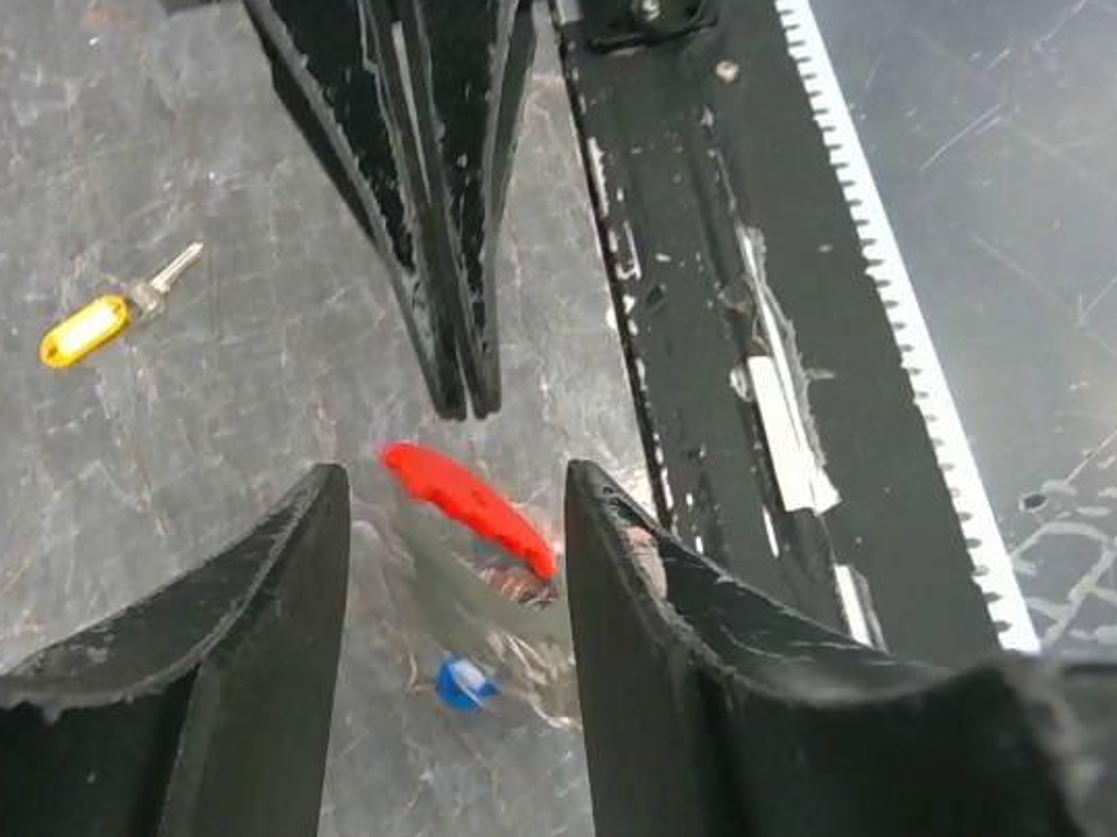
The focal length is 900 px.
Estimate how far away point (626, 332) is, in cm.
41.7
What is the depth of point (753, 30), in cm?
46.3
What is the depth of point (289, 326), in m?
0.436
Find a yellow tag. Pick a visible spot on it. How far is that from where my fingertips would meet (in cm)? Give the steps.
Where the fingertips would meet: pixel (454, 484), depth ≈ 14.9 cm
Yellow tag: pixel (88, 328), depth ≈ 44.3 cm
Ahead = object depth - fingertip depth = 44.3 - 14.9 = 29.4 cm
Right of the fingertips ≈ -18.5 cm
Down from the fingertips ≈ -4.0 cm
Distance = sqrt(ahead^2 + right^2 + down^2) = sqrt(29.4^2 + (-18.5)^2 + (-4.0)^2) = 35.0 cm
